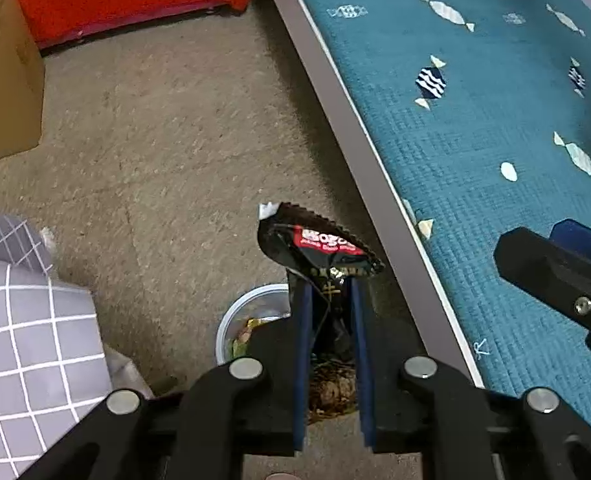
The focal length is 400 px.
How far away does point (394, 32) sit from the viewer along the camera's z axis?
30.96 inches

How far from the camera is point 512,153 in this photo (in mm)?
714

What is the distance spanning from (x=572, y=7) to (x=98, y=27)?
1.710 meters

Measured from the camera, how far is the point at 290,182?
3.623 feet

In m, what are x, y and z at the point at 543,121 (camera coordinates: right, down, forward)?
(0.575, -0.261, 0.764)

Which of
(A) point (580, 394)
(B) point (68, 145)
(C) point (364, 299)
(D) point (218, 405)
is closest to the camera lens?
(D) point (218, 405)

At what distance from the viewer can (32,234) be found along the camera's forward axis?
0.489m

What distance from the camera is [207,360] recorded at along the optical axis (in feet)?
3.019

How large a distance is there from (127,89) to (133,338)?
0.764 m

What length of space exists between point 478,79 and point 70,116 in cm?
117.3

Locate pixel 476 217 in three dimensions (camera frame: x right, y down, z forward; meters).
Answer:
(0.318, -0.034, 0.649)

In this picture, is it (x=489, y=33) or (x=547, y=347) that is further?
(x=489, y=33)

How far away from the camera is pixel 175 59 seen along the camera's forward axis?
1.194m

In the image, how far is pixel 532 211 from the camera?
670 mm

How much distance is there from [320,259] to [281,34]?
137.7cm

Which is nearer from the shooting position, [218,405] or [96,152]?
[218,405]

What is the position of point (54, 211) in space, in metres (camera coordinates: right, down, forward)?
(-0.682, -0.058, 0.975)

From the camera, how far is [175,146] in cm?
109.4

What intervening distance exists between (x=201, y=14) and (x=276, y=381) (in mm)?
1503

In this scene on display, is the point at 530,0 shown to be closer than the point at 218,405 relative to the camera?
No

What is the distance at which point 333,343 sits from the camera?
0.378ft

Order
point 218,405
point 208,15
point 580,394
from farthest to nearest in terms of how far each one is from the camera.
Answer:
point 208,15 > point 580,394 > point 218,405

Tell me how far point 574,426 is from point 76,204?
1.156 m
